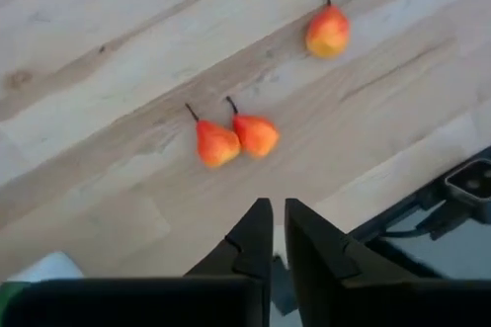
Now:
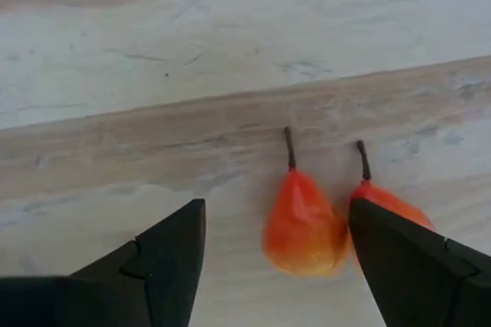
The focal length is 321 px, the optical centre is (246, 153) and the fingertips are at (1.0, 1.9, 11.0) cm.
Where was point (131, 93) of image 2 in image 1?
[109, 114]
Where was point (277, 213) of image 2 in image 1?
[200, 144]
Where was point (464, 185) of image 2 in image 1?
[292, 98]
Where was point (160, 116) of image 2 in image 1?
[126, 120]
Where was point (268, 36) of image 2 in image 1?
[163, 64]
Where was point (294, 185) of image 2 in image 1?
[202, 128]
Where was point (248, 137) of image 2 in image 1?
[172, 115]
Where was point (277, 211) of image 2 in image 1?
[200, 144]
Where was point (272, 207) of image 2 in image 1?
[198, 143]
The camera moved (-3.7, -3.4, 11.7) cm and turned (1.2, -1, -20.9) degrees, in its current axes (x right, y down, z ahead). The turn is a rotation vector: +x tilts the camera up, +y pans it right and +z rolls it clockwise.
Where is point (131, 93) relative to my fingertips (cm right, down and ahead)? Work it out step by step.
Same point in image 1: (109, 114)
Lens distortion: small
Corrected for the turn = (109, 114) rotated by (-1.2, 1, 20.9) degrees = (137, 76)
Parallax in y = 76 − 93 = -17 px
Pixels from centre = 76 − 153 = -77 px
Depth = (focal length × move down − pixels from centre × move ahead) ÷ parallax = (321 × (-3.4) − (-77) × 11.7) ÷ (-17) = (-1091.4 − (-900.9)) ÷ (-17) = -190.5 ÷ (-17) = 11.2 cm
Right of the camera = (x − centre x) × depth ÷ focal length = (131 − 246) × 11.2 ÷ 321 = -4.0 cm
Down from the camera = (y − centre y) × depth ÷ focal length = (93 − 153) × 11.2 ÷ 321 = -2.1 cm
From the fingertips = (right, down, depth) − fingertips = (-4.0, -2.1, 11.2) − (1.0, 1.9, 11.0) = (-5.0, -4.0, 0.2) cm
Would the fingertips close on that exact spot? no
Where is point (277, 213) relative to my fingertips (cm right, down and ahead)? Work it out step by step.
Same point in image 1: (200, 144)
Lens distortion: small
Corrected for the turn = (200, 144) rotated by (-1.2, 1, 20.9) degrees = (211, 136)
Parallax in y = 136 − 213 = -77 px
Pixels from centre = 136 − 153 = -17 px
Depth = (focal length × move down − pixels from centre × move ahead) ÷ parallax = (321 × (-3.4) − (-17) × 11.7) ÷ (-77) = (-1091.4 − (-198.9)) ÷ (-77) = -892.5 ÷ (-77) = 11.6 cm
Right of the camera = (x − centre x) × depth ÷ focal length = (277 − 246) × 11.6 ÷ 321 = 1.1 cm
Down from the camera = (y − centre y) × depth ÷ focal length = (213 − 153) × 11.6 ÷ 321 = 2.2 cm
From the fingertips = (right, down, depth) − fingertips = (1.1, 2.2, 11.6) − (1.0, 1.9, 11.0) = (0.1, 0.3, 0.6) cm
Would the fingertips close on that exact spot? maybe
